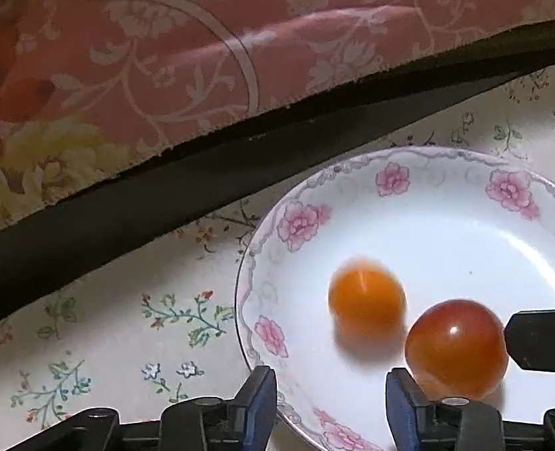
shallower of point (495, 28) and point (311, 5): Point (311, 5)
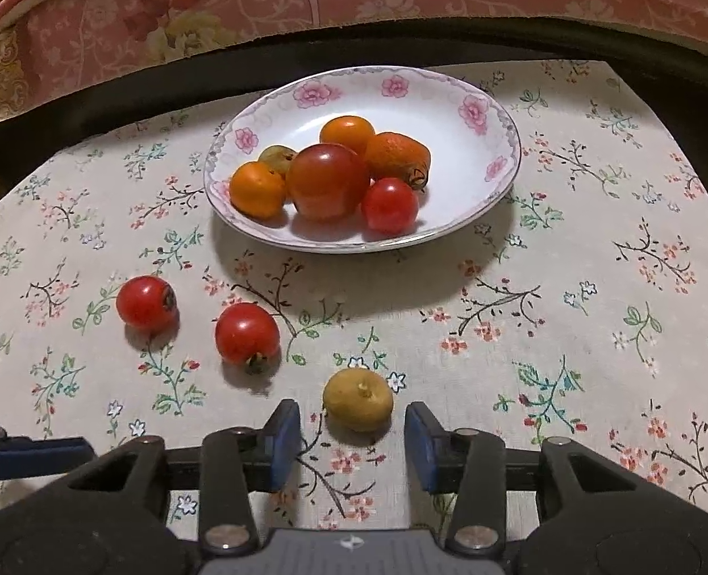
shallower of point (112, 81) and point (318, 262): Point (318, 262)
